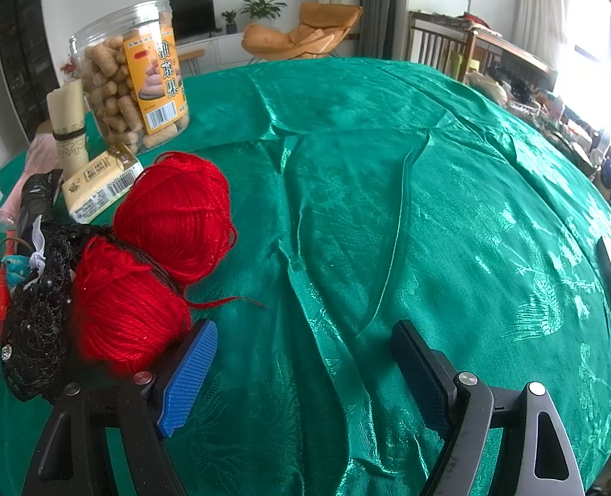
(1) distance camera the small yellow packet near 100,182
Solution: By my estimate, the small yellow packet near 100,182 is 6.2 inches from the camera.
(2) distance camera the green tablecloth near 435,208
Solution: By my estimate, the green tablecloth near 435,208 is 6.4 inches from the camera.
(3) distance camera the spot at pixel 333,406
Solution: By my estimate, the spot at pixel 333,406 is 3.6 inches from the camera.
(4) distance camera the spot at pixel 118,166
Solution: By my estimate, the spot at pixel 118,166 is 6.5 inches from the camera.
(5) distance camera the spot at pixel 440,106
Solution: By my estimate, the spot at pixel 440,106 is 11.2 inches from the camera.
(6) distance camera the spot at pixel 103,161
Solution: By my estimate, the spot at pixel 103,161 is 6.7 inches from the camera.
(7) Which one's further back, the spot at pixel 129,357 or the spot at pixel 427,225?
Solution: Out of the spot at pixel 129,357 and the spot at pixel 427,225, the one further from the camera is the spot at pixel 427,225.
